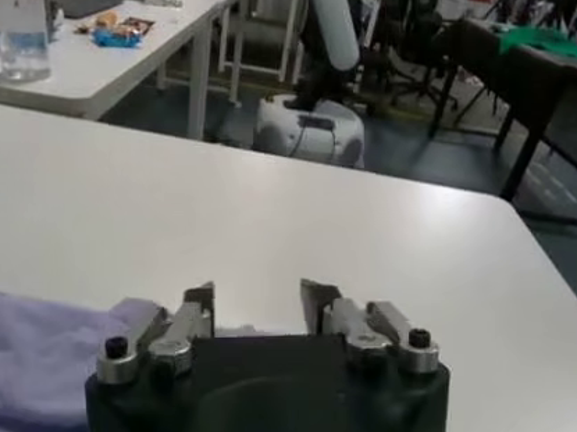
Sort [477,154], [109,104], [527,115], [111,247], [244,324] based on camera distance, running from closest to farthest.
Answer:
[244,324] → [111,247] → [109,104] → [527,115] → [477,154]

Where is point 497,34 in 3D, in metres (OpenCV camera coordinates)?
(1.032, -0.901, 2.334)

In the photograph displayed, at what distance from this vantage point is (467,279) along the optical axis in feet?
1.46

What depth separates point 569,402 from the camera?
0.34 metres

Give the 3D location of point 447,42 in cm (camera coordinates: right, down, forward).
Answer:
(98.0, -107.5, 291.0)

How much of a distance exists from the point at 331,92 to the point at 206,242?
2.29m

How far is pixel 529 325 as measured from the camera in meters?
0.40

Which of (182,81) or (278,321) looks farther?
(182,81)

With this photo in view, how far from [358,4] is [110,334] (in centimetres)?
303.5

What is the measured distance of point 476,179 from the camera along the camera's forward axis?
2.70 metres

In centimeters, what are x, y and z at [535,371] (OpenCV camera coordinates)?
(19.0, 12.0, 35.8)

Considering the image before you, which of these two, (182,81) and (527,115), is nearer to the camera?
(527,115)

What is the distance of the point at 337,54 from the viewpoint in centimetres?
216.0

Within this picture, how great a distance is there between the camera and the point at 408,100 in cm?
383.6

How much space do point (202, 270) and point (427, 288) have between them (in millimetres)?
204

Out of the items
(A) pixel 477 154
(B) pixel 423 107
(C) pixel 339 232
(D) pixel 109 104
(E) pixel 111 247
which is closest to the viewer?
(E) pixel 111 247

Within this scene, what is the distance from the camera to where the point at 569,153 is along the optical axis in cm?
232.6

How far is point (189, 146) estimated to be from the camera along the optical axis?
1.920 feet

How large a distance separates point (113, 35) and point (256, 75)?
9.411ft

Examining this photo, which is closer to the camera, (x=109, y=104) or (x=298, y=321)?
(x=298, y=321)

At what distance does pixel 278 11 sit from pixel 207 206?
16.670ft

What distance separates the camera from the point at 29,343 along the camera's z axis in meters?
0.29

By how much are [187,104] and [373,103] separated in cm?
137.0
